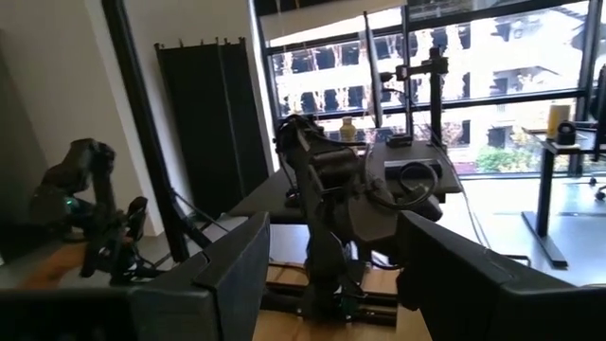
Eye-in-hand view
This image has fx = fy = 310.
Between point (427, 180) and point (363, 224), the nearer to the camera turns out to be point (363, 224).
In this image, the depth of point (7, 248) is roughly 10 ft.
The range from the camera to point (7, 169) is 10 ft.
